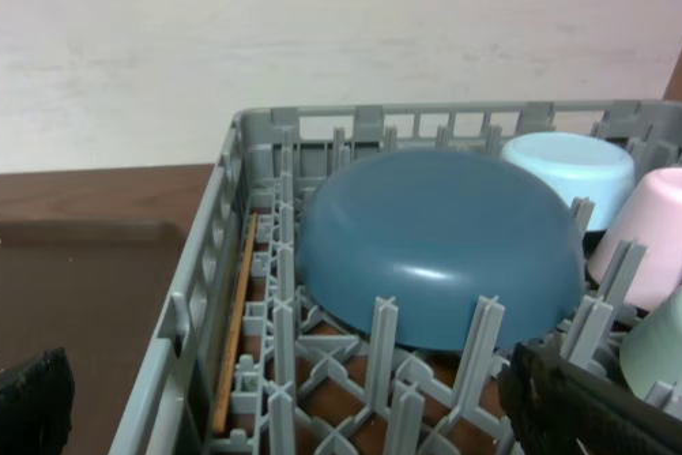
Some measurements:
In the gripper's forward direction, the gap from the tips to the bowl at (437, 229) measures 171 mm.
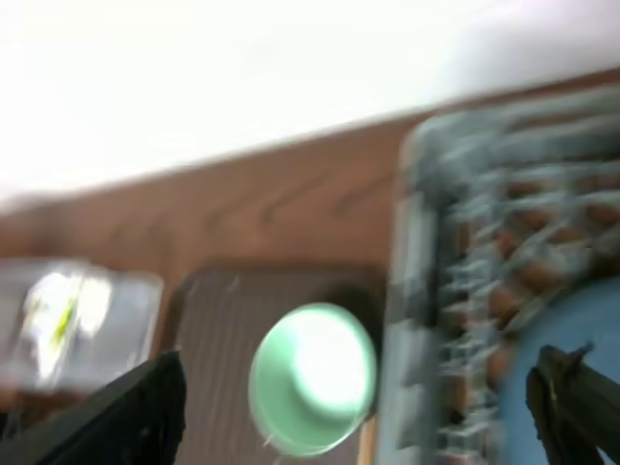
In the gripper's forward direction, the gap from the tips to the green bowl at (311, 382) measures 244 mm.
